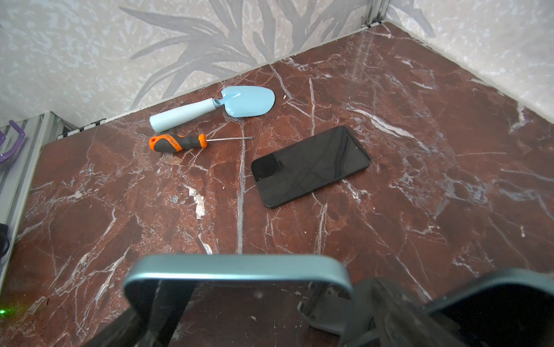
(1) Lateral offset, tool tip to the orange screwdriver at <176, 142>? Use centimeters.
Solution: I'd say 13.7 cm left.
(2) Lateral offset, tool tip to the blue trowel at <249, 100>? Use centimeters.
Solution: I'd say 3.8 cm left.
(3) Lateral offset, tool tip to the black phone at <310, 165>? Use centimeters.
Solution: I'd say 5.0 cm right.
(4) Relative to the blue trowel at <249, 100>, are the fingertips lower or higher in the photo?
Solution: The fingertips are lower in the photo.
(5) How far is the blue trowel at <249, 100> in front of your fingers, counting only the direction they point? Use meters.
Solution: About 0.271 m, forward only.
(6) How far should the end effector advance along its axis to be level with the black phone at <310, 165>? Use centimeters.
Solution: 17.0 cm forward.
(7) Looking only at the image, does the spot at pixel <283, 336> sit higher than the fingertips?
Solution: No.
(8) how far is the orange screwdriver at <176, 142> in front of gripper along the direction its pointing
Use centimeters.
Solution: About 20.5 cm, forward only.
